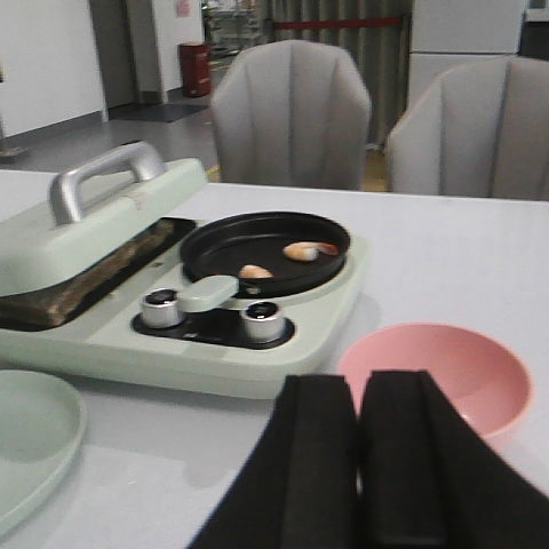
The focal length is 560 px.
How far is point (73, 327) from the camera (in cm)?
44.2
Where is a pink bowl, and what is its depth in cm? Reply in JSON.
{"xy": [480, 376], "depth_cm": 42.3}
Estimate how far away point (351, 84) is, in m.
1.69
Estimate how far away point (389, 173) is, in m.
1.28
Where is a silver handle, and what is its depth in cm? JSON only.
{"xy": [140, 157], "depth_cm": 52.7}
